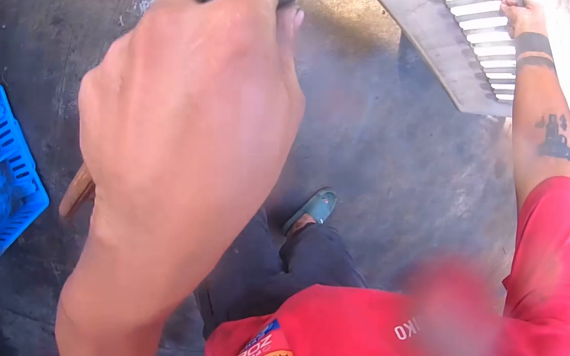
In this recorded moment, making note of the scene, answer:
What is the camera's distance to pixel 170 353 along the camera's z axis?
52.65 inches

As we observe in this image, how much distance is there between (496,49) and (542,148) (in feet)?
1.256

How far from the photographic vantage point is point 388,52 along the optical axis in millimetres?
1046

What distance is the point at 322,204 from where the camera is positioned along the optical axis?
1.235 m

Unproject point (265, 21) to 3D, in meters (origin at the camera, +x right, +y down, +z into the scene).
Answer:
(-0.006, -0.051, 0.094)

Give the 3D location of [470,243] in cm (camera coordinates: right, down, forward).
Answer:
(118.7, 42.8, 172.9)

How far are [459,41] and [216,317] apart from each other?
749 millimetres

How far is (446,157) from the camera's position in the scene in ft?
4.464

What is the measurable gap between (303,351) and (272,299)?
27.4 centimetres

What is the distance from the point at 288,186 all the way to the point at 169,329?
0.931 metres

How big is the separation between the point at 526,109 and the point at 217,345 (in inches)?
22.70

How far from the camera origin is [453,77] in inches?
27.16

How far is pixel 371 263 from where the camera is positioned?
4.861ft

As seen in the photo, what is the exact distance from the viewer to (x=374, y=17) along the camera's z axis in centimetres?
97.5

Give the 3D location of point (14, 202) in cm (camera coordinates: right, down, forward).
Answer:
(-97.2, 10.0, 81.5)

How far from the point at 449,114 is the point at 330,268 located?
0.990 metres

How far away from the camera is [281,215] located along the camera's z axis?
122.8 centimetres

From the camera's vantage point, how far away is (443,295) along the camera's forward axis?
6.191 feet
